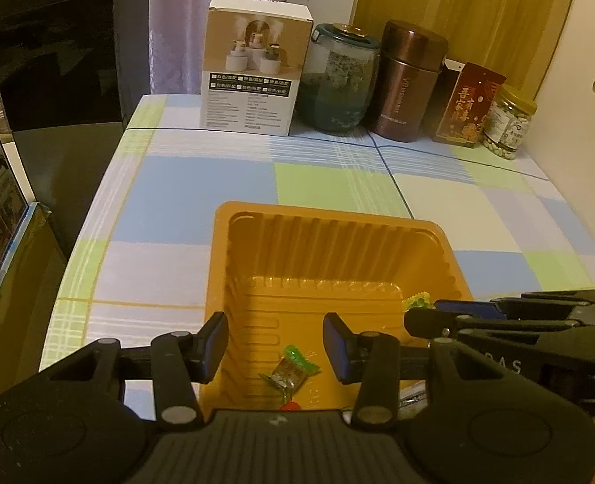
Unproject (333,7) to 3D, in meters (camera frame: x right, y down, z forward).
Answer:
(0.080, -0.469, 0.550)

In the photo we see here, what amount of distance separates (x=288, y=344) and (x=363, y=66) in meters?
0.390

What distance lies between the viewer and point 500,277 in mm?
367

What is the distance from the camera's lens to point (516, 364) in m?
0.116

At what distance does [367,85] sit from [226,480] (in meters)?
0.521

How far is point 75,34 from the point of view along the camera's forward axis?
17.09 inches

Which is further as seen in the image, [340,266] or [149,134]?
[149,134]

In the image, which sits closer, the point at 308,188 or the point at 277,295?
the point at 277,295

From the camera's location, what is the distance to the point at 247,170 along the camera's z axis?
41.1cm

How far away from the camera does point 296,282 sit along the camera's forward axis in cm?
30.9

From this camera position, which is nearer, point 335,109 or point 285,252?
point 285,252

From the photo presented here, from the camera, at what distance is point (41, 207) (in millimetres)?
677

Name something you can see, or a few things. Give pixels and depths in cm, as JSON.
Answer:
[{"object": "green-ended wrapped candy", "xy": [289, 368], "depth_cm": 23.7}, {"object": "ribbed orange plastic tray", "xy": [333, 228], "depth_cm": 28.6}, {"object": "checked tablecloth", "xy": [182, 183], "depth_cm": 37.1}]

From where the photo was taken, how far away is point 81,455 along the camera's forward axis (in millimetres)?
41

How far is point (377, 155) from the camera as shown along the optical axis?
1.646ft

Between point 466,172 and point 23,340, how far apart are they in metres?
1.003

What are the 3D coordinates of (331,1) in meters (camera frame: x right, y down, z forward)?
(0.079, -0.498, 0.564)

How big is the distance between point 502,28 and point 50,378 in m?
0.791
